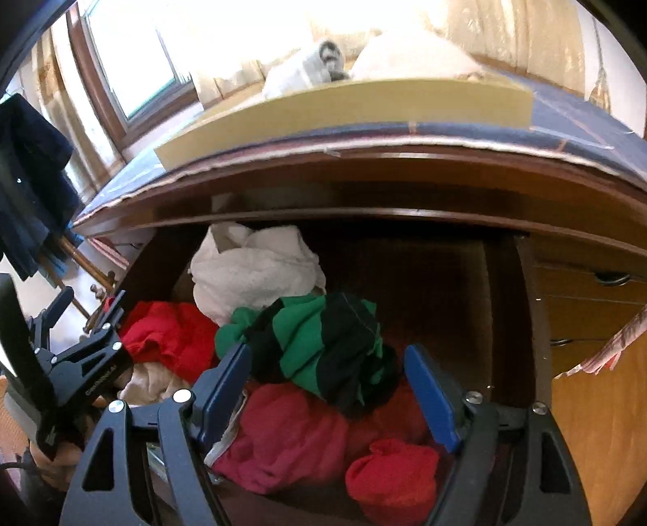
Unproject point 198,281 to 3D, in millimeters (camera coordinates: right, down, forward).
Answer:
(-115, 16, 212)

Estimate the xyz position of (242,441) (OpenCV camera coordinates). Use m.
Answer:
(-0.061, 0.132, 0.146)

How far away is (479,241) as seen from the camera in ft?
0.791

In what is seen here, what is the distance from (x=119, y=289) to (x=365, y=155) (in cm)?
30.4

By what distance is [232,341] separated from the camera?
17.0cm

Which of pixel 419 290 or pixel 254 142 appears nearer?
pixel 254 142

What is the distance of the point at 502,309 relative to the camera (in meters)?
0.173

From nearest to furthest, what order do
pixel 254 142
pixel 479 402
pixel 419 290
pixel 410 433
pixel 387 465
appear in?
pixel 479 402 → pixel 387 465 → pixel 410 433 → pixel 254 142 → pixel 419 290

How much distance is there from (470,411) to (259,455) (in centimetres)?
14.7

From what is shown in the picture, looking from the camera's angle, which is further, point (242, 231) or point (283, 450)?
point (242, 231)

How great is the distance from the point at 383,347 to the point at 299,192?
4.41 inches

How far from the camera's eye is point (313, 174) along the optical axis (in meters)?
0.137

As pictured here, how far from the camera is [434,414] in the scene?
7.1cm

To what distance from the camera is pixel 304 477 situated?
11.8cm

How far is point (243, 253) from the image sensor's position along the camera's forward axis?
0.212 metres

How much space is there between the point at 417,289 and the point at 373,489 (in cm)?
17.6

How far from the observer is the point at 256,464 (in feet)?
0.436

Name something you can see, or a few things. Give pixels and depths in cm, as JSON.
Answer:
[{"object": "open drawer", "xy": [523, 324], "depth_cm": 12.6}, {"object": "red cloth", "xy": [291, 438], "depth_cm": 13.1}, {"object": "green-and-black underwear", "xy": [323, 345], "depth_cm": 14.5}]
